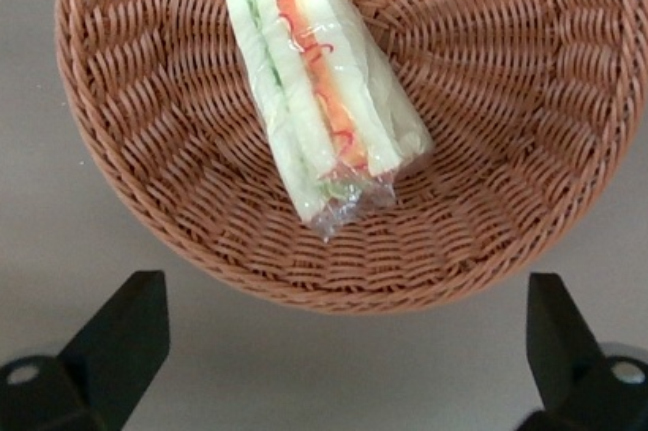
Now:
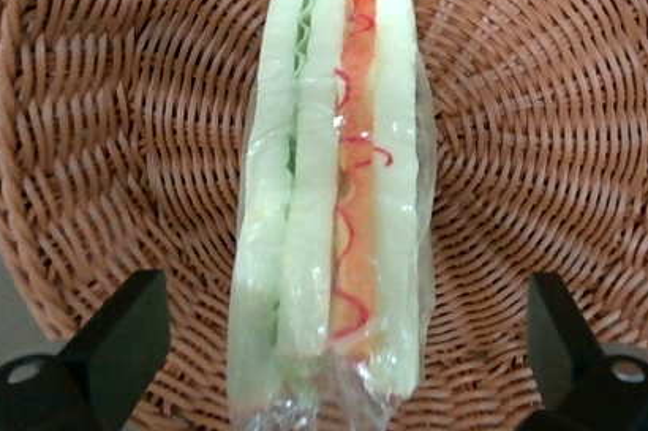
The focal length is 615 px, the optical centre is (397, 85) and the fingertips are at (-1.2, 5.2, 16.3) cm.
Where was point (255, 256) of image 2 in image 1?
[280, 139]
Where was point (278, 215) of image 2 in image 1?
[282, 111]
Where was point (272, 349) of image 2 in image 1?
[310, 179]
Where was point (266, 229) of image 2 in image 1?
[279, 122]
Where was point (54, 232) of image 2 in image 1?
[183, 212]
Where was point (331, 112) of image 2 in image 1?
[286, 39]
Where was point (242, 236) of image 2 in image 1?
[270, 135]
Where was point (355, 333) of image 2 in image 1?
[350, 147]
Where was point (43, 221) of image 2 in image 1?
[172, 208]
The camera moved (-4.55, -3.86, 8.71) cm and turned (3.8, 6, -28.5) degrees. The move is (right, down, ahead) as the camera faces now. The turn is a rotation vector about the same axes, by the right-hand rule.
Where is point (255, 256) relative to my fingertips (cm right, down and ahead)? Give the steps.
Same point in image 1: (280, 139)
Lens distortion: small
Corrected for the turn = (280, 139) rotated by (-3.8, -6, 28.5) degrees = (191, 100)
Parallax in y = 100 - 256 = -156 px
Pixels from centre = 100 - 85 = 15 px
Depth = (focal length × move down - pixels from centre × move ahead) / parallax = (615 × (-3.86) - 15 × 8.71) / (-156) = (-2373.9 - 130.65) / (-156) = -2504.55 / (-156) = 16.1 cm
Right of the camera = (x - centre x) × depth / focal length = (255 - 397) × 16.1 / 615 = -3.7 cm
Down from the camera = (y - centre y) × depth / focal length = (256 - 85) × 16.1 / 615 = 4.5 cm
From the fingertips = (right, down, depth) - fingertips = (-3.7, 4.5, 16.1) - (-1.2, 5.2, 16.3) = (-2.5, -0.7, -0.2) cm
Is that point where the fingertips would close? maybe
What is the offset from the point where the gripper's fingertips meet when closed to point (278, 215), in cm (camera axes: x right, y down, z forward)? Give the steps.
Same point in image 1: (282, 111)
Lens distortion: small
Corrected for the turn = (282, 111) rotated by (-3.8, -6, 28.5) degrees = (208, 76)
Parallax in y = 76 - 215 = -139 px
Pixels from centre = 76 - 85 = -9 px
Depth = (focal length × move down - pixels from centre × move ahead) / parallax = (615 × (-3.86) - (-9) × 8.71) / (-139) = (-2373.9 - (-78.39)) / (-139) = -2295.51 / (-139) = 16.5 cm
Right of the camera = (x - centre x) × depth / focal length = (278 - 397) × 16.5 / 615 = -3.2 cm
Down from the camera = (y - centre y) × depth / focal length = (215 - 85) × 16.5 / 615 = 3.5 cm
From the fingertips = (right, down, depth) - fingertips = (-3.2, 3.5, 16.5) - (-1.2, 5.2, 16.3) = (-2.0, -1.7, 0.2) cm
Is that point where the fingertips would close? maybe
